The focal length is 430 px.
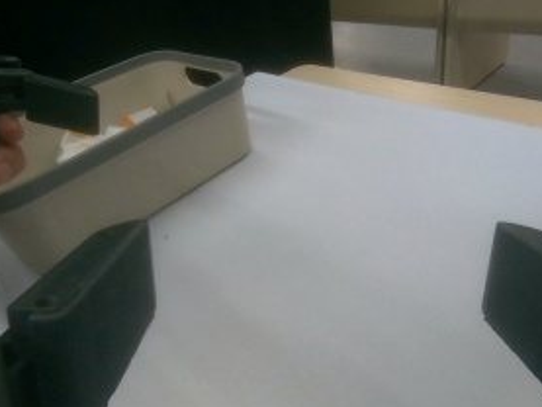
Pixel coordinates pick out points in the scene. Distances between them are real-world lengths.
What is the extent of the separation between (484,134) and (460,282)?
0.646ft

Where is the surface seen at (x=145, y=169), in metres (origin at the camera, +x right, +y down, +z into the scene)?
(-0.108, -0.029, 0.370)

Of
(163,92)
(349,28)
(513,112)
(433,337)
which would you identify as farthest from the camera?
(349,28)

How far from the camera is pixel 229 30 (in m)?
1.198

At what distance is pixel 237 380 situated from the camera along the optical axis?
0.794 feet

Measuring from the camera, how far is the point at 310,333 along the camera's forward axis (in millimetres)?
259

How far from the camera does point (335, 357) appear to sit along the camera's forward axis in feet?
0.796

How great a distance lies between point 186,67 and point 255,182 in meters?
0.191

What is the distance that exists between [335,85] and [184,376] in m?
0.476

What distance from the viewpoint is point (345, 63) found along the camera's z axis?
235.2 cm

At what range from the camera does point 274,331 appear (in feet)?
0.869

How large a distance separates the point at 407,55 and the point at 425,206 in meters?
2.169

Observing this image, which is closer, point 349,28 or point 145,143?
point 145,143

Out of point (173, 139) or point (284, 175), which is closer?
point (173, 139)

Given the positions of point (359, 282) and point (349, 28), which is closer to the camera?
point (359, 282)

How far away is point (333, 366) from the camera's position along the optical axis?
0.779 ft

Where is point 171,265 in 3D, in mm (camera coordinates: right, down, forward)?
(-79, 49, 336)

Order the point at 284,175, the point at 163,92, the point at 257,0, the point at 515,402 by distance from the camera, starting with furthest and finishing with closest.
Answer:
the point at 257,0
the point at 163,92
the point at 284,175
the point at 515,402

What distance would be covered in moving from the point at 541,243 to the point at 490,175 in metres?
0.297

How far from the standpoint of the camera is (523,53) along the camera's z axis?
208.8 centimetres

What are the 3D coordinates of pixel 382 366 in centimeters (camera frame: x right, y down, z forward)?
(6.2, 9.1, 23.2)

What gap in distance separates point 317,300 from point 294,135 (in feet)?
0.773

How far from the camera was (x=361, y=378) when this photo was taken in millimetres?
229
